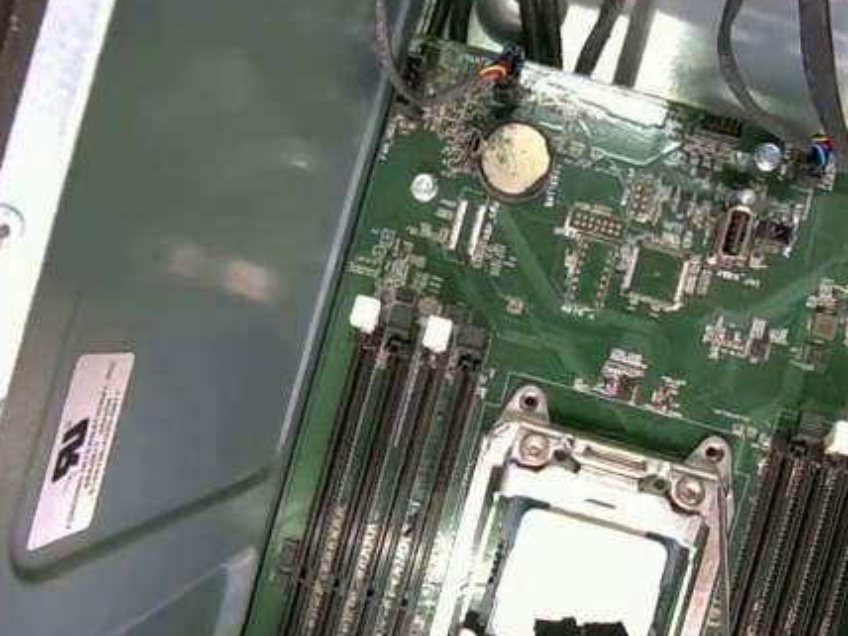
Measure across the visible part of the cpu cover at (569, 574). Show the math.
Actual size ~ 7.8 cm
Opposite edges: (452, 542), (710, 614)
Size in the image = sqrt((710 - 452)**2 + (614 - 542)**2) = 268 px
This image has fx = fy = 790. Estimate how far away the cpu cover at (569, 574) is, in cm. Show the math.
Distance from the camera = focal length * actual size / size in the image = 790 * 7.8 / 268 = 23.0 cm
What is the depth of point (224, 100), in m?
0.137
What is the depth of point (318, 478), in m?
0.228
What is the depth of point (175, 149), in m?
0.125
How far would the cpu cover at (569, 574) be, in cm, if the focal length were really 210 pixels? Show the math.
Distance from the camera = focal length * actual size / size in the image = 210 * 7.8 / 268 = 6.1 cm
